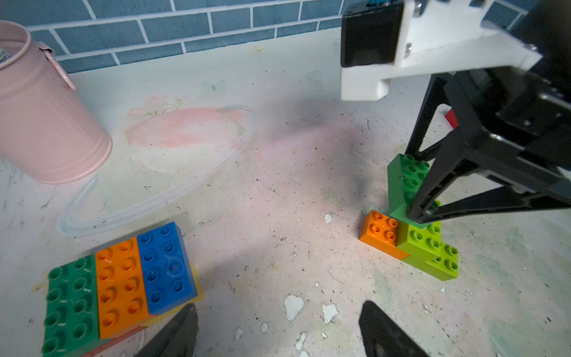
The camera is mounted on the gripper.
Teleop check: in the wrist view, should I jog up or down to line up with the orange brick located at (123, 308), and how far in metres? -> Down: 0.053 meters
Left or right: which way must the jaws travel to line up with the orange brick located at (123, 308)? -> Left
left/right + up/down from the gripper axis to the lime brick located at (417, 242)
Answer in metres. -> Right: 0.134 meters, down: 0.041 meters
